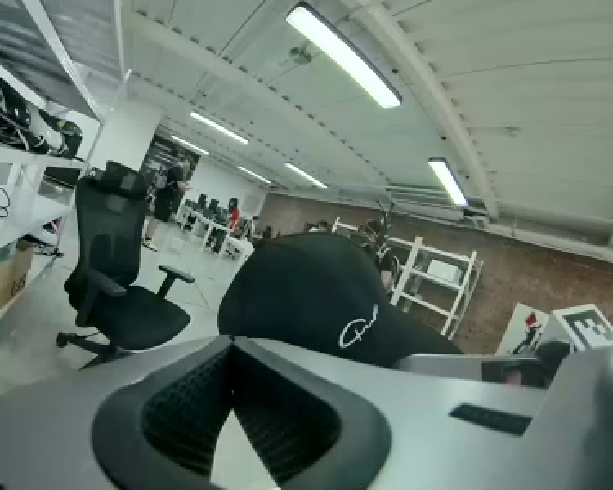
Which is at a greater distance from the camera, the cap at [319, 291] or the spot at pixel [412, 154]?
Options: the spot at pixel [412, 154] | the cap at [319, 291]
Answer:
the spot at pixel [412, 154]
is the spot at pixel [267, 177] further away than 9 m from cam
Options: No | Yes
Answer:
No
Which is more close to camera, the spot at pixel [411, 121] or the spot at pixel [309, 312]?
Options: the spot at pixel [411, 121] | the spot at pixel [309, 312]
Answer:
the spot at pixel [309, 312]
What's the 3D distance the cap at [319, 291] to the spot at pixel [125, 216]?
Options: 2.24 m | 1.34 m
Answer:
1.34 m
